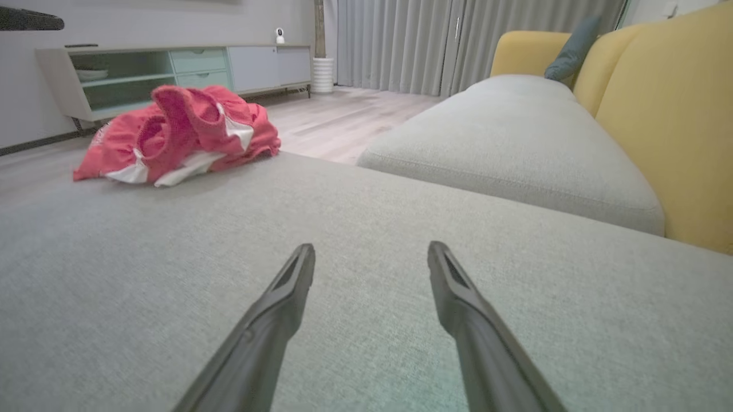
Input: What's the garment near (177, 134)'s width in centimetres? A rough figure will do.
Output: Looks like 10 cm.
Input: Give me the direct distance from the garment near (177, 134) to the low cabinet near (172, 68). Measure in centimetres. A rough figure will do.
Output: I'd say 207 cm.
